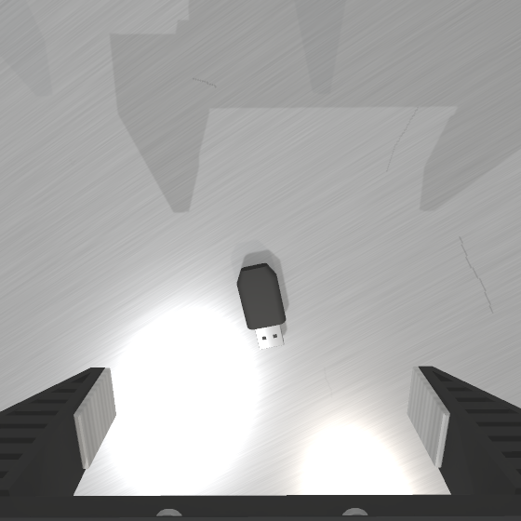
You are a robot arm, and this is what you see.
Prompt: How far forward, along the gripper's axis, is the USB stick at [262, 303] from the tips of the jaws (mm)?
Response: 58 mm

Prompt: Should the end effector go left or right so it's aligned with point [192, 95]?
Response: left

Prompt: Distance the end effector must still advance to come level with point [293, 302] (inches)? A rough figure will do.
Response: 3 in

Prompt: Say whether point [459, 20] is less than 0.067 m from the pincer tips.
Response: no

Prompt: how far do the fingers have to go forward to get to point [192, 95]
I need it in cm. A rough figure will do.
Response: 7 cm

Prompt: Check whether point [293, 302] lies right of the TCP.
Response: yes

